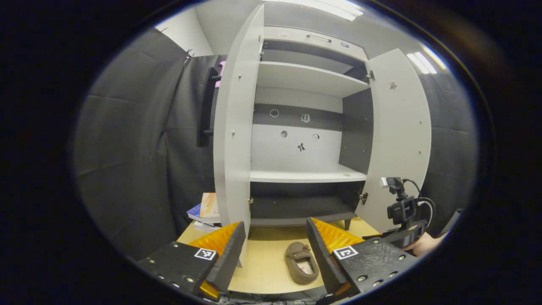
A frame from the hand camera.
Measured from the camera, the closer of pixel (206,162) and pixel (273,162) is pixel (273,162).
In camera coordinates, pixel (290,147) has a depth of 648mm.
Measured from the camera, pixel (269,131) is 637mm away.
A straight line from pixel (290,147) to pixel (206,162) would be 548mm long.
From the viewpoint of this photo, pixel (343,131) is 638mm away.
